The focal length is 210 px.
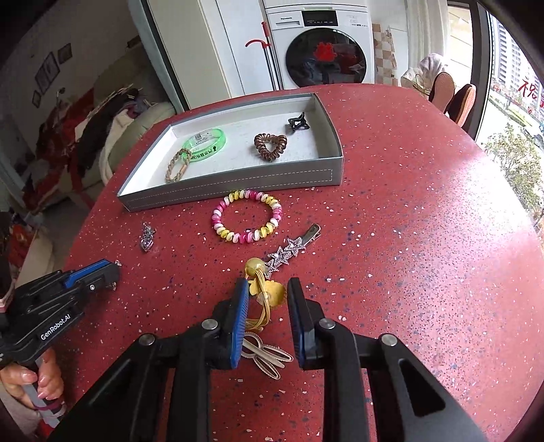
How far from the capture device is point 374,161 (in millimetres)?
219

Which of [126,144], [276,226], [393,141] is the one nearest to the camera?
[276,226]

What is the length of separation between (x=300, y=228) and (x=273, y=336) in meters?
0.10

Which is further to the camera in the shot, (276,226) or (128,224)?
(128,224)

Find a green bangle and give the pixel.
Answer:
[206, 145]

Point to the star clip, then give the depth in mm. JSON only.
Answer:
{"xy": [289, 250], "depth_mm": 166}

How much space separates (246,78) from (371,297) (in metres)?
1.42

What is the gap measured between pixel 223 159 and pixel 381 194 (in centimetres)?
20.3

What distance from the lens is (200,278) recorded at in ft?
0.58

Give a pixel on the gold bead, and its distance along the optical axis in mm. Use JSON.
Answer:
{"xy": [254, 265], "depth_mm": 135}

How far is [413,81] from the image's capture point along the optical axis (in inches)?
23.61

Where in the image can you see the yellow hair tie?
[264, 299]

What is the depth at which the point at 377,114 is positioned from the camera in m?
0.29

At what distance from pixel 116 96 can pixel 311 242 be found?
141.6 cm

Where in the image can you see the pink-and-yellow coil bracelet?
(247,221)

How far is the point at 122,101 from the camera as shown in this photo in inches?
33.14

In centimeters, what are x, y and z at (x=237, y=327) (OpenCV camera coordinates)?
(-1.1, 3.7, 7.5)

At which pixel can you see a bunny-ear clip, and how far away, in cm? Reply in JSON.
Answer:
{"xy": [267, 355], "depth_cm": 12.8}

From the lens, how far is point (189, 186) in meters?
0.21

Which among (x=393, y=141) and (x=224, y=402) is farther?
(x=393, y=141)

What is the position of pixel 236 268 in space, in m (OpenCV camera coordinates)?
(-0.026, 0.031, 0.176)

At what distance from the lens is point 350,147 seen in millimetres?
242

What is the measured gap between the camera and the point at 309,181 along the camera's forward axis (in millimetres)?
205
